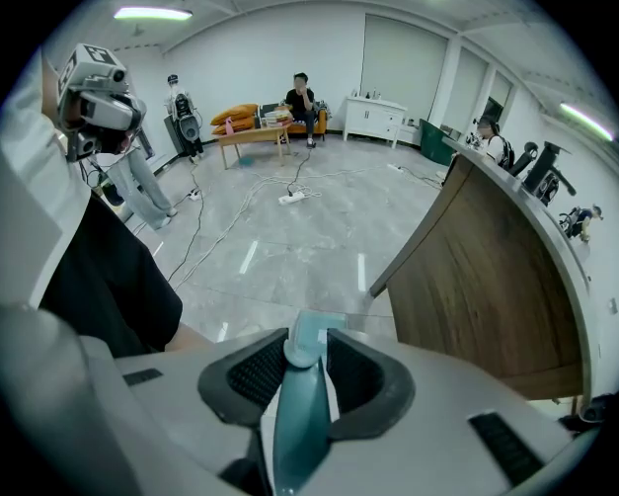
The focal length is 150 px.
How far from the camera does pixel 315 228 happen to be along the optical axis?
1.068 meters

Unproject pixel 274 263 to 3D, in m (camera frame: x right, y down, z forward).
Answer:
(-0.214, 0.095, 0.906)

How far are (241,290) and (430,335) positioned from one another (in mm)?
886

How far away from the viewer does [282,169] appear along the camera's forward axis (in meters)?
1.654

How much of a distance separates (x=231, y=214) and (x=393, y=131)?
284.3cm

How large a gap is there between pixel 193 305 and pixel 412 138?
4.095 meters

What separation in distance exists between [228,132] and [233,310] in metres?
1.933

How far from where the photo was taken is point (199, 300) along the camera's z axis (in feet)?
2.482

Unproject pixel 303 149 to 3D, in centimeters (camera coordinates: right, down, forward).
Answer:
(-9.1, -150.1, 205.3)

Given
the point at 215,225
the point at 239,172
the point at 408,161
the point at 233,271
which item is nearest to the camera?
the point at 233,271

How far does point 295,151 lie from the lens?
2.010 m

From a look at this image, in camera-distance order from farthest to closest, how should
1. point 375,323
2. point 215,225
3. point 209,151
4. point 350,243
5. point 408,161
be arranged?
point 209,151 > point 408,161 > point 215,225 > point 350,243 > point 375,323

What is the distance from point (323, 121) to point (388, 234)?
2.240 metres

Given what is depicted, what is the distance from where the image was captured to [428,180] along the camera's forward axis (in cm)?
160.1

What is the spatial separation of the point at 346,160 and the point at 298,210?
3.933 ft

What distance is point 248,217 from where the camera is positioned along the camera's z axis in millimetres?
1165

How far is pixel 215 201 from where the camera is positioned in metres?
1.346

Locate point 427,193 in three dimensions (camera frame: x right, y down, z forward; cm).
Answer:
(136.3, -64.5, 140.7)

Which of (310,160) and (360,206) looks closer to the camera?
(360,206)

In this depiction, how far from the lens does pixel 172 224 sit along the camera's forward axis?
118.0 cm

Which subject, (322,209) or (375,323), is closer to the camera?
(375,323)

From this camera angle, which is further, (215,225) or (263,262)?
(215,225)

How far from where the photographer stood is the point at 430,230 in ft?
1.129
